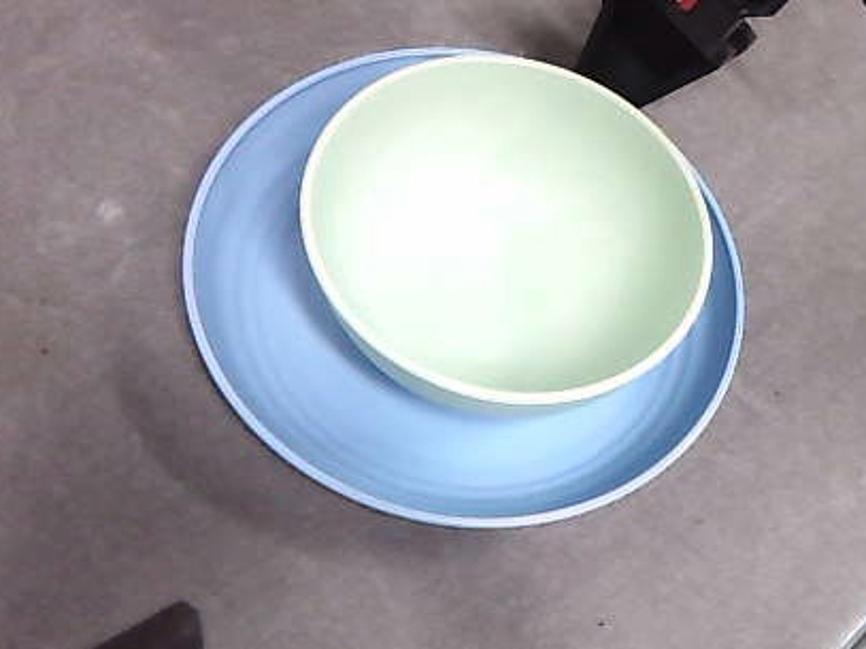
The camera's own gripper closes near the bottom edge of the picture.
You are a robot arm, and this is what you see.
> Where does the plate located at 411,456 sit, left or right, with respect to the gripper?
Left
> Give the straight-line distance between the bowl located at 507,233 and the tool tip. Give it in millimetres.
274 mm
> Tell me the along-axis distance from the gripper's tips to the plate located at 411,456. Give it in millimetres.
199 mm
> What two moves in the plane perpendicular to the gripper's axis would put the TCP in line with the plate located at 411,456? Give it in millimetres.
53 mm left, then 66 mm down
